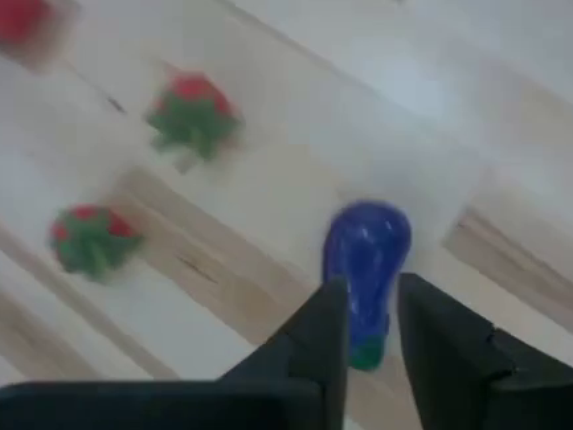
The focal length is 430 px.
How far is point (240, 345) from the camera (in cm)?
20.9
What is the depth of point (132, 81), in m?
0.225
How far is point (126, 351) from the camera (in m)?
0.216
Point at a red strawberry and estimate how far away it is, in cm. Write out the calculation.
Position in the image: (193, 87)
Edges: (174, 80), (226, 100)
Span in pixels = √((226 − 174)² + (100 − 80)²) = 56 px
Physical span ≈ 2.4 cm
Distance = focal length × physical span ÷ span in pixels = 430 × 2.4 ÷ 56 = 18.4 cm
